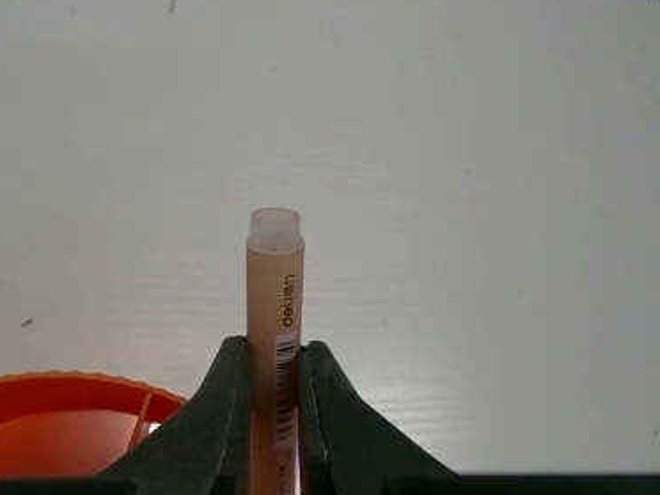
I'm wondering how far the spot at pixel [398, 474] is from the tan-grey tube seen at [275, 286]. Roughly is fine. 5 cm
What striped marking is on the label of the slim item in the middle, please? A black-and-white barcode
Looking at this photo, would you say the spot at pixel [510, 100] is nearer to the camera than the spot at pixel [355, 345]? no
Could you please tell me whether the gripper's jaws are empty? No, they are holding a slim, pale tan object.
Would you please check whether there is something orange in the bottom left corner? Yes, there is.
